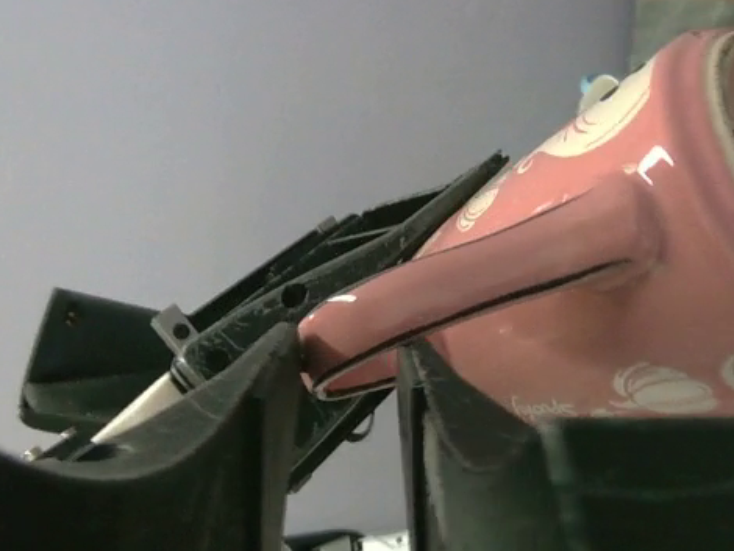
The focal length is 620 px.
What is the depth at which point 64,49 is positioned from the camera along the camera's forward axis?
596 millimetres

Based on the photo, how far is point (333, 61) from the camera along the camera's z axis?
63.9cm

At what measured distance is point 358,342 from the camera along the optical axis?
137mm

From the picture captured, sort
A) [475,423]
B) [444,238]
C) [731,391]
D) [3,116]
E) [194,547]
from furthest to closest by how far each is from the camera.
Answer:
[3,116], [444,238], [731,391], [475,423], [194,547]

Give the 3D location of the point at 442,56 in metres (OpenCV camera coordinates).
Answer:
(0.081, -0.235, 0.652)

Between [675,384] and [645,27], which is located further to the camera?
[645,27]

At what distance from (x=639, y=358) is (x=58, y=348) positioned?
0.754 ft

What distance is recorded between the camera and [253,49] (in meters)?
0.625

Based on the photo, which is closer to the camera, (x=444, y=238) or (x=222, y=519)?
(x=222, y=519)

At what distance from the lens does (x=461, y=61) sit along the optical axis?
656 millimetres

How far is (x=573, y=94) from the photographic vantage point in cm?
67.9

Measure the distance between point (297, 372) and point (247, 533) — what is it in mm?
60

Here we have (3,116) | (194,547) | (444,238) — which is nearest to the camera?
(194,547)

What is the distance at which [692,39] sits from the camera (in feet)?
0.397

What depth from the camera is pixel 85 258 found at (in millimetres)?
652

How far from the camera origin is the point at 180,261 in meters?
0.665

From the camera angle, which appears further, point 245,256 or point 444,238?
point 245,256

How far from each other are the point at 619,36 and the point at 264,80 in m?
0.393

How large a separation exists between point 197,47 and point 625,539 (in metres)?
0.655

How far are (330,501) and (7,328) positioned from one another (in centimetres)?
40.6

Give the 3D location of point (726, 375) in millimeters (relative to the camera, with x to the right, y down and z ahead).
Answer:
(74, 21, 125)

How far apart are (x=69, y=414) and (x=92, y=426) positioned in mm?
11

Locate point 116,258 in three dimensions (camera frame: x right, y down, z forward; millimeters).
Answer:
(-267, -18, 656)
